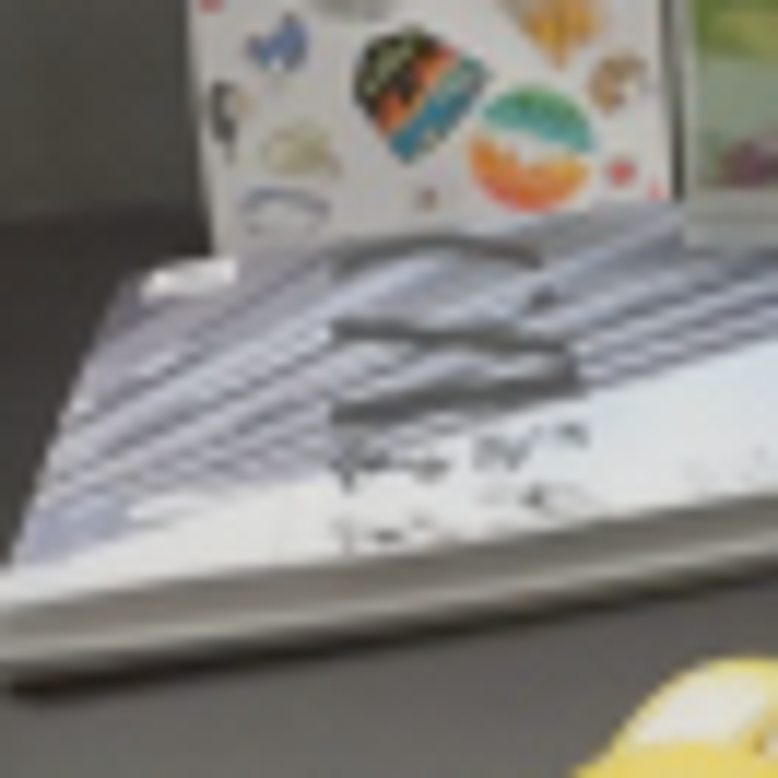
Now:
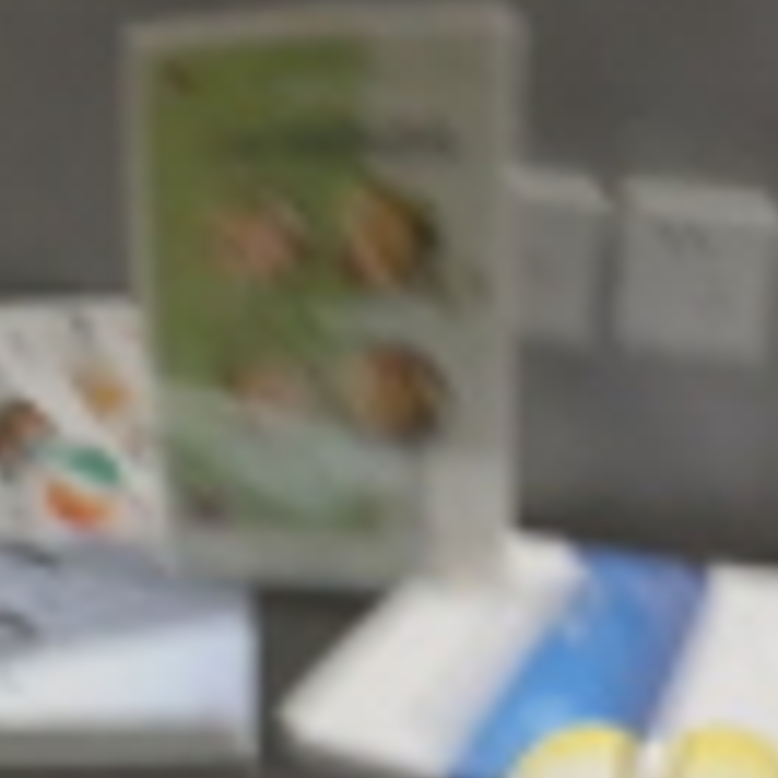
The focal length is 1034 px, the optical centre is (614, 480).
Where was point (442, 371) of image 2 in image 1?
out of view
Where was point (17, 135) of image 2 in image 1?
out of view
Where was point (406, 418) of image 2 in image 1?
out of view
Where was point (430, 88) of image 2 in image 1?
out of view
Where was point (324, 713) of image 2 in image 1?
out of view
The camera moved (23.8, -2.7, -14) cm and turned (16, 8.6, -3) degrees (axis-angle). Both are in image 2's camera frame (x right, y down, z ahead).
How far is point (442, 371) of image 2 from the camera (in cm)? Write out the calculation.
In image 1: out of view, so can't triangulate
Depth by eye ≈ 53.9 cm
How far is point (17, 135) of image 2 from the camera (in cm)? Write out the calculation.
In image 1: out of view, so can't triangulate
Depth by eye ≈ 56.2 cm
